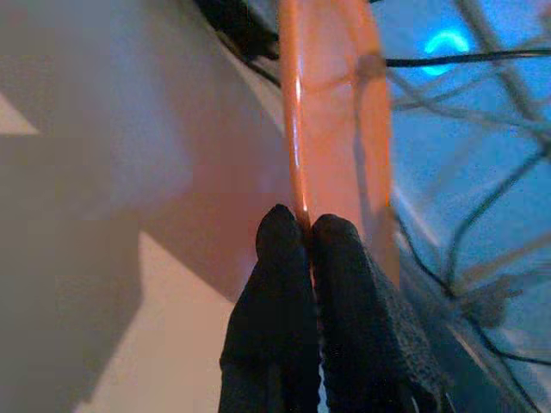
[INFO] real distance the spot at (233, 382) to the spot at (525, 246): 20in.
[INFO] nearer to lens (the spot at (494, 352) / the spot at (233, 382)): The spot at (233, 382).
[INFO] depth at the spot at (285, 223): 3in.
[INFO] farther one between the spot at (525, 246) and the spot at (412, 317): The spot at (525, 246).
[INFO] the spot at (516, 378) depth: 20in.
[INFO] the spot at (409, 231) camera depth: 18in.
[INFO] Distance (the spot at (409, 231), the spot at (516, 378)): 12in.
